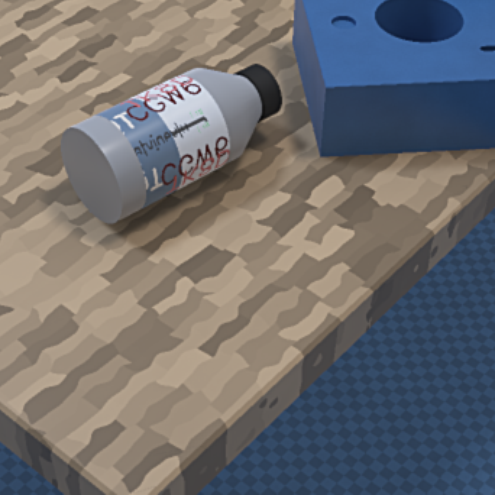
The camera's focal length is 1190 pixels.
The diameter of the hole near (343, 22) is 0.014 meters.
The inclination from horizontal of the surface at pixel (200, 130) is 55°.
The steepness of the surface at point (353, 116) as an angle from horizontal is 90°.
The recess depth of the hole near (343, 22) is 0.003 meters.
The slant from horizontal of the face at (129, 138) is 27°.
